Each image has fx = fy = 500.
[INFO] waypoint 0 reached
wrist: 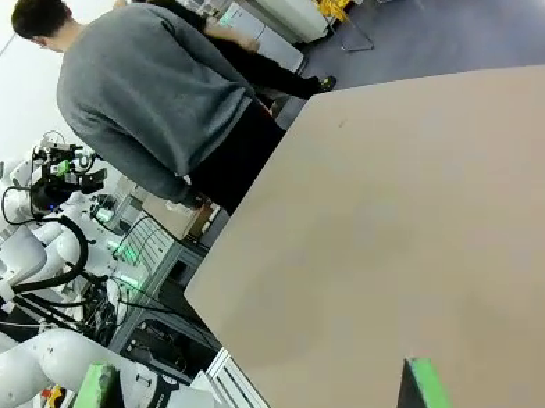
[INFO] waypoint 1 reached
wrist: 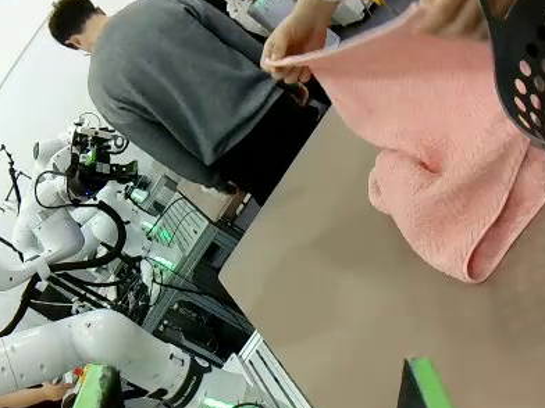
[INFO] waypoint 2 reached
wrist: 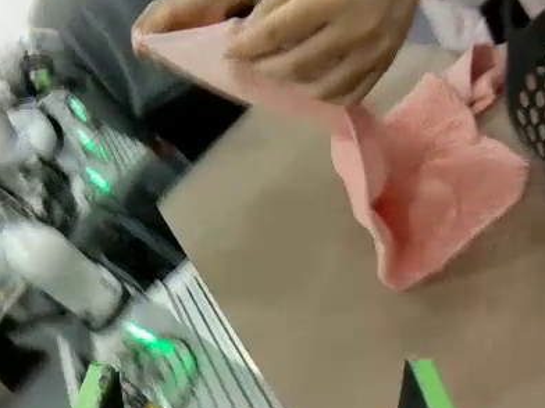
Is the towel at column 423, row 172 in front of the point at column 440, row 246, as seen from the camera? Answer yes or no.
no
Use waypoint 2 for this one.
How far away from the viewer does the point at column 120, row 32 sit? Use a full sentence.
Relative to the camera, the point at column 120, row 32 sits at a depth of 4.0 feet.
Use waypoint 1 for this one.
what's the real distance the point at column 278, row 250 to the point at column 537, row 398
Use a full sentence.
The distance of the point at column 278, row 250 from the point at column 537, row 398 is about 2.2 feet.
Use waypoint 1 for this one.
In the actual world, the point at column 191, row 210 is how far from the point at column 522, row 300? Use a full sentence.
The straight-line distance between the point at column 191, row 210 and the point at column 522, row 300 is 6.5 feet.
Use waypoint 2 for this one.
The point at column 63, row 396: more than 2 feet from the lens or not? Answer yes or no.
yes
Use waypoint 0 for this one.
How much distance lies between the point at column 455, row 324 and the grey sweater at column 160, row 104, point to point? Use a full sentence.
Taking depth into account, the point at column 455, row 324 and the grey sweater at column 160, row 104 are 3.7 feet apart.
